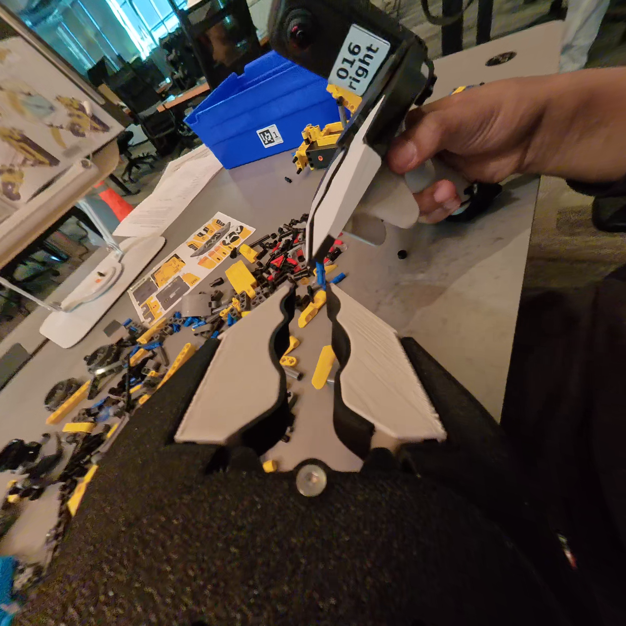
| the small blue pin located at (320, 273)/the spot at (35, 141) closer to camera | small blue pin located at (320, 273) |
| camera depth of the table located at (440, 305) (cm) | 19.3 |
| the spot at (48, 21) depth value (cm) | 430.7 |
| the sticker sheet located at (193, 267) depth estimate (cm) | 37.0 |
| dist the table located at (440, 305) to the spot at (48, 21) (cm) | 771.3 |
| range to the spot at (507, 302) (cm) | 17.6 |
